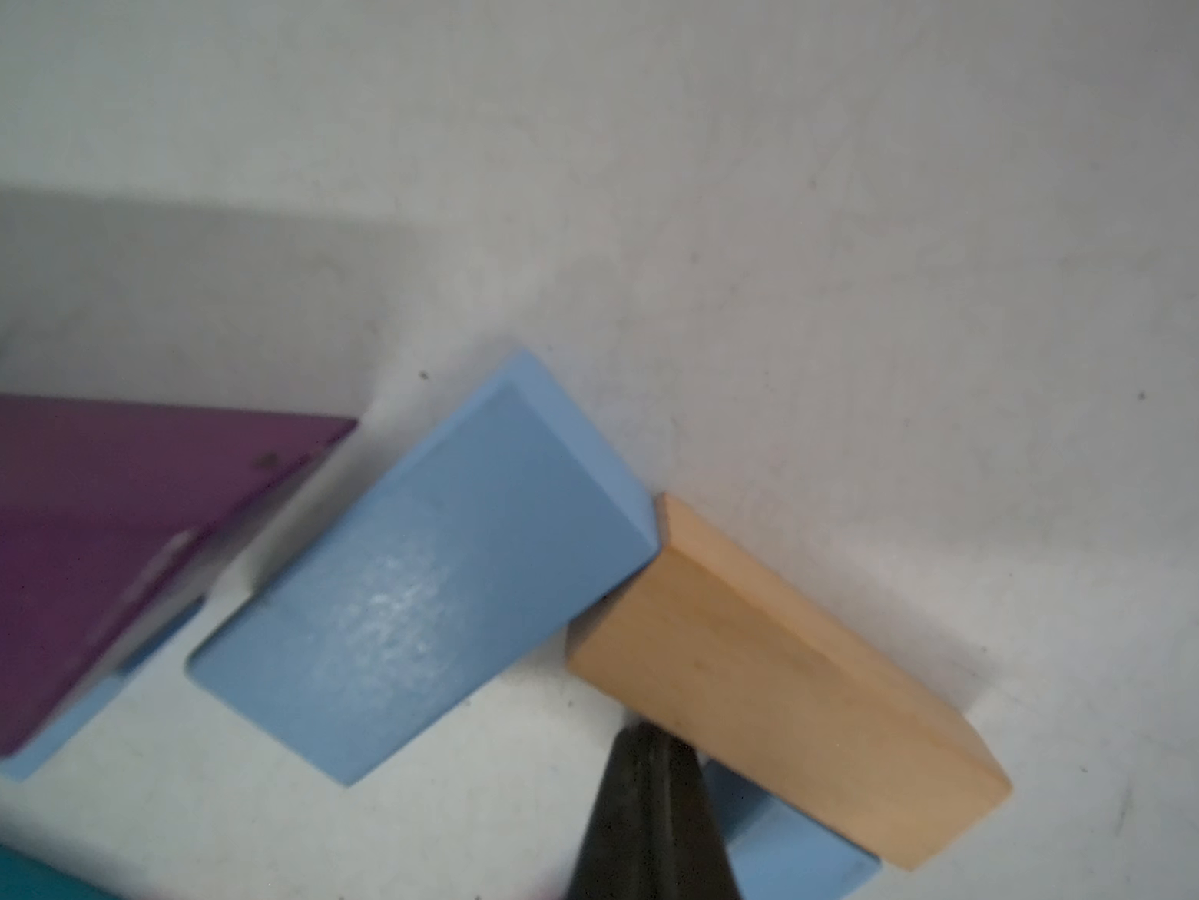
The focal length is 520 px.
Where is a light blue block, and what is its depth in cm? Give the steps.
Position in the image: (503, 526)
Endpoints: (353, 506), (502, 670)
Size in pixels = √((502 - 353)² + (670 - 506)²) = 222 px
True size ≈ 2.7 cm
Distance = focal length · true size / size in pixels = 520 · 2.7 / 222 = 6.3 cm
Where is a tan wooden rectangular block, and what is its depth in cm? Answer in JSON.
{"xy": [707, 645], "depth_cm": 7.1}
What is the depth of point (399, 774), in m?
0.10
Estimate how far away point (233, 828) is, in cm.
9.8
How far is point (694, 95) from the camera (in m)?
0.06
